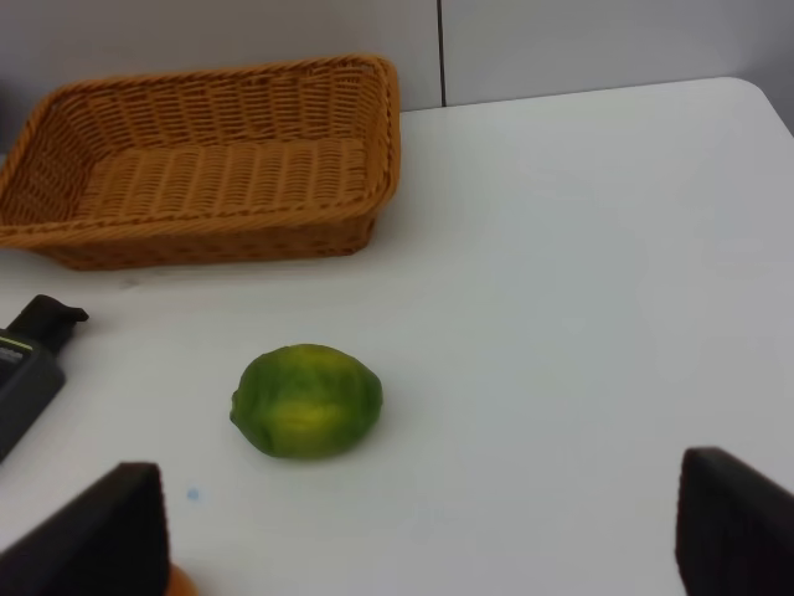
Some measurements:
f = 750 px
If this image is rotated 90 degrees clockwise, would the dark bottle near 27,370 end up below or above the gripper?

Above

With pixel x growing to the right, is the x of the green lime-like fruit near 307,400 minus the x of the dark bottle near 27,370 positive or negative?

Positive

